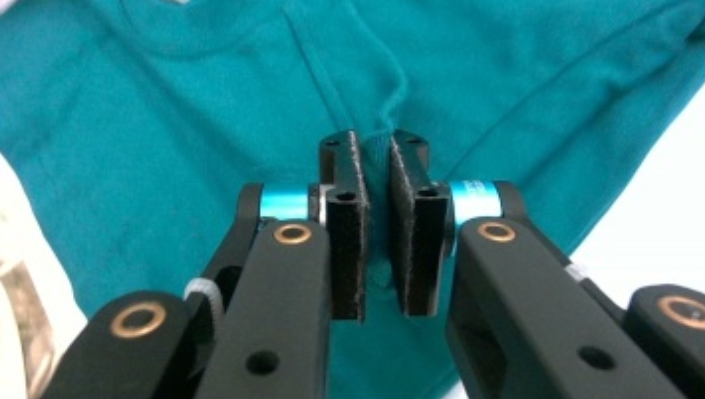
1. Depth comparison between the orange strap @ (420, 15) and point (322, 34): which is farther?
orange strap not found
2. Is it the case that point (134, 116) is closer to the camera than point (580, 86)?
no
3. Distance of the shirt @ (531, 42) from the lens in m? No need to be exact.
0.13 m
